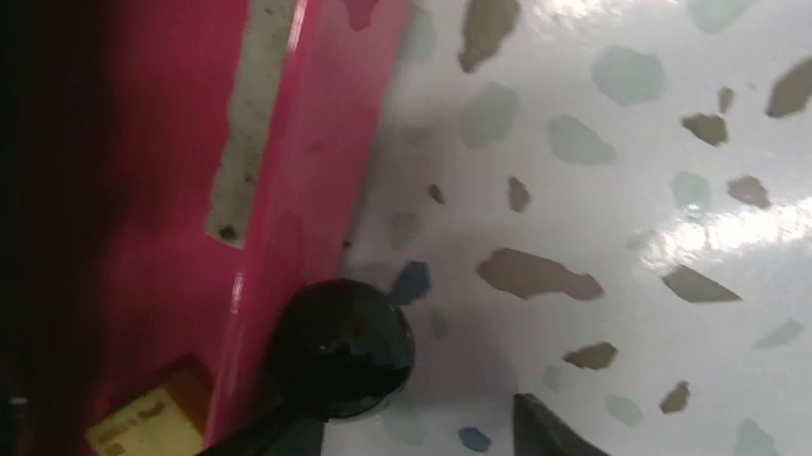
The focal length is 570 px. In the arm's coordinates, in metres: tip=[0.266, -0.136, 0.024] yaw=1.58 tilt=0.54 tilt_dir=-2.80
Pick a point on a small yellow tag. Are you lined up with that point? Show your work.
Small yellow tag: pixel (145, 437)
Spot straight below the gripper: (426, 383)
Gap right in the image ≈ -0.072 m
Gap up in the image ≈ -0.010 m
Image right, in the arm's axes = (cos(yaw), sin(yaw)) = (cos(1.58), sin(1.58)) = (-0.009, 1.000)
Image up, in the arm's axes = (-sin(yaw), cos(yaw)) = (-1.000, -0.009)
Move = gap right · image right + gap up · image up = -0.072 · (-0.009, 1.000) + (-0.010) · (-1.000, -0.009) = (0.011, -0.072) m
Goal = tip + move = (0.266, -0.136) + (0.011, -0.072) = (0.277, -0.208) m
Distance to move = √(0.011² + (-0.072)²) = 0.073 m
Lined up (within 0.02 m)? 0.073 ≥ 0.02, so no
